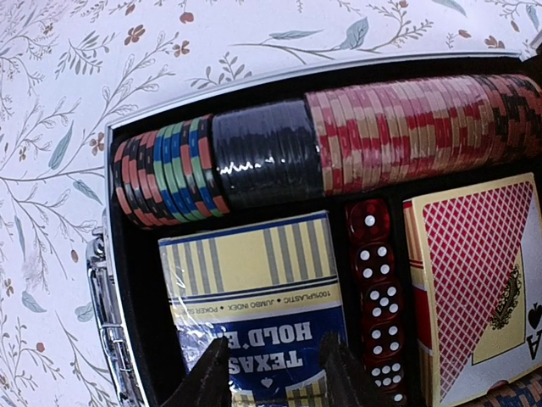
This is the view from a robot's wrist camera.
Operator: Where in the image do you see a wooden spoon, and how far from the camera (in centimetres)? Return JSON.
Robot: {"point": null, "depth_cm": null}
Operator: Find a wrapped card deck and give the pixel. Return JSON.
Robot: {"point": [254, 280]}
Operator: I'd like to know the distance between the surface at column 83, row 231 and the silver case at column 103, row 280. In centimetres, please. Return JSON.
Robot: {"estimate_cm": 3.4}
